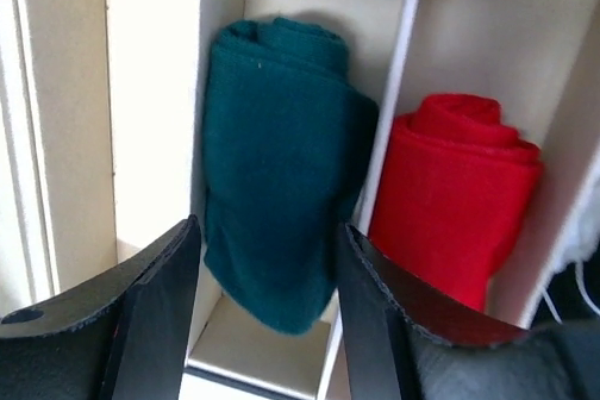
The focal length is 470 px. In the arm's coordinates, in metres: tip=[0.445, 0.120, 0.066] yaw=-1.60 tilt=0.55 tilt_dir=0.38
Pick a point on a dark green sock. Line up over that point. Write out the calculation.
Dark green sock: at (276, 161)
Spot straight below the gripper: (267, 231)
Gap right in the picture ≈ 0.003 m
Gap up in the picture ≈ 0.024 m
Picture right, in the arm's axes = (cos(yaw), sin(yaw)) = (cos(-1.60), sin(-1.60)) = (-0.029, -1.000)
Picture up, in the arm's axes = (-sin(yaw), cos(yaw)) = (1.000, -0.029)
Move = gap right × picture right + gap up × picture up = 0.003 × (-0.029, -1.000) + 0.024 × (1.000, -0.029) = (0.024, -0.004) m
Target = tip + move = (0.445, 0.120) + (0.024, -0.004) = (0.469, 0.116) m
Distance to move = √(0.024² + (-0.004)²) = 0.024 m
Lined up to begin with (within 0.02 m)? 0.024 ≥ 0.02, so no
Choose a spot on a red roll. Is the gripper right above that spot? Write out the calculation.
Red roll: at (455, 185)
Spot straight below the gripper: (267, 231)
Gap right in the picture ≈ 0.055 m
Gap up in the picture ≈ 0.021 m
Picture right, in the arm's axes = (cos(yaw), sin(yaw)) = (cos(-1.60), sin(-1.60)) = (-0.029, -1.000)
Picture up, in the arm's axes = (-sin(yaw), cos(yaw)) = (1.000, -0.029)
Move = gap right × picture right + gap up × picture up = 0.055 × (-0.029, -1.000) + 0.021 × (1.000, -0.029) = (0.019, -0.056) m
Target = tip + move = (0.445, 0.120) + (0.019, -0.056) = (0.464, 0.064) m
Distance to move = √(0.019² + (-0.056)²) = 0.059 m
Lined up (within 0.02 m)? 0.059 ≥ 0.02, so no
